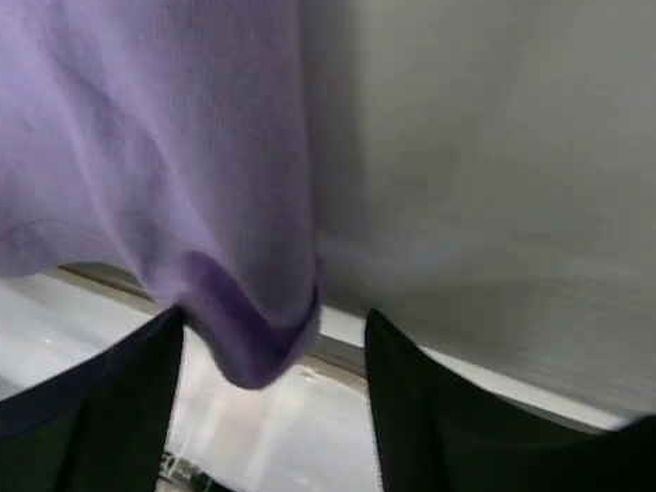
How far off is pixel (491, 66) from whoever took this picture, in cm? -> 6.9 centimeters
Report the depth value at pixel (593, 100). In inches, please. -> 2.7 inches
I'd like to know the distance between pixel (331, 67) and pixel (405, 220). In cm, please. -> 3.4 centimeters
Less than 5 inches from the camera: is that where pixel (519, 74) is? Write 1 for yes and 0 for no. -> 1
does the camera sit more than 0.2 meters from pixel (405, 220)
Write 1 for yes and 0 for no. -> 0
